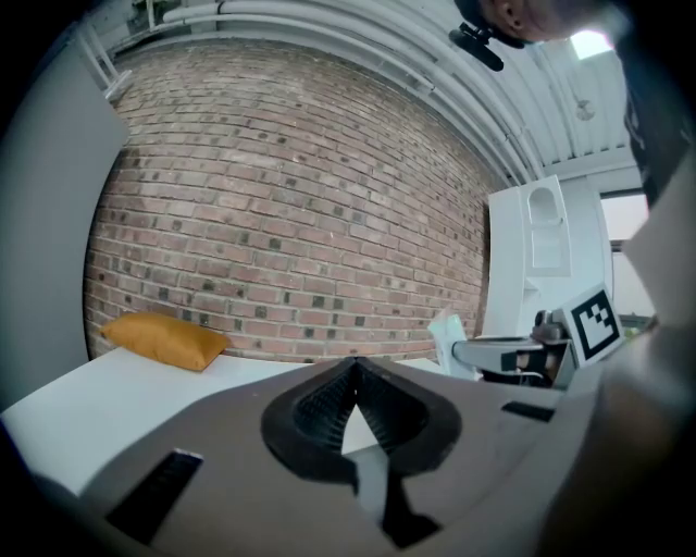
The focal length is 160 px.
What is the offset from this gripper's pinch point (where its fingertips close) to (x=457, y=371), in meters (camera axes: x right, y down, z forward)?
(0.123, 0.061, 0.054)

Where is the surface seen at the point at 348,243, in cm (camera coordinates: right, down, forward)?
(-0.5, -13.6, 62.6)

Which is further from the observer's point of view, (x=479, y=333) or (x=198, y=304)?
(x=479, y=333)

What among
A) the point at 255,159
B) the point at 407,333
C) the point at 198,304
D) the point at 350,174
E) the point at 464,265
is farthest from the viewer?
the point at 464,265

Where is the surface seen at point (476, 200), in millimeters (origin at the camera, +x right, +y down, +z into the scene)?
(983, -600, 1014)

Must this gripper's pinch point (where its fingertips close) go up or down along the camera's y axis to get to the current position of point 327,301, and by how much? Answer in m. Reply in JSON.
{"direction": "down", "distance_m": 0.035}

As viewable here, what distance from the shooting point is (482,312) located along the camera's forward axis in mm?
1041

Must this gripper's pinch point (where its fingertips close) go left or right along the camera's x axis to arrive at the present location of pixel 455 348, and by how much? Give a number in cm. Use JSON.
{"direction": "right", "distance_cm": 12.1}

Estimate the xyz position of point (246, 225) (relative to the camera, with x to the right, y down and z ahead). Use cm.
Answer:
(-34.9, -17.7, 48.7)

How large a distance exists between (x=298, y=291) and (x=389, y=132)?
0.939 metres

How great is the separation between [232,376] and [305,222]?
54.5 cm

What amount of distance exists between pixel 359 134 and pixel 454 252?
82.4cm

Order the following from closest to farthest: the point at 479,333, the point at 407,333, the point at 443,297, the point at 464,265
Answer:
the point at 407,333, the point at 443,297, the point at 464,265, the point at 479,333

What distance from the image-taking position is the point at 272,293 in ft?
1.723

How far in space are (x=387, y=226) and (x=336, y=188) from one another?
27.0 centimetres

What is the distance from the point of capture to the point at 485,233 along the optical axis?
1053 mm

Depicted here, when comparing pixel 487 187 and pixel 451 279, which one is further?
pixel 487 187

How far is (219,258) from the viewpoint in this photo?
17.96 inches

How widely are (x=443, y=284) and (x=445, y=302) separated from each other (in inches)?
4.31

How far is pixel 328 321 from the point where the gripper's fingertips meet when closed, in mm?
511

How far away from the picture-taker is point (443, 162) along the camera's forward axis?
2.837 ft

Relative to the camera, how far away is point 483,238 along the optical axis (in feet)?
3.391

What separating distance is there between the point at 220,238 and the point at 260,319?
0.305 m

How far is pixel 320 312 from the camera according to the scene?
1.929 ft

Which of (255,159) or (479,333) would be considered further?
(479,333)

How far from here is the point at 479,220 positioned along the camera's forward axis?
101.3cm

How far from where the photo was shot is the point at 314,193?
1.871 feet
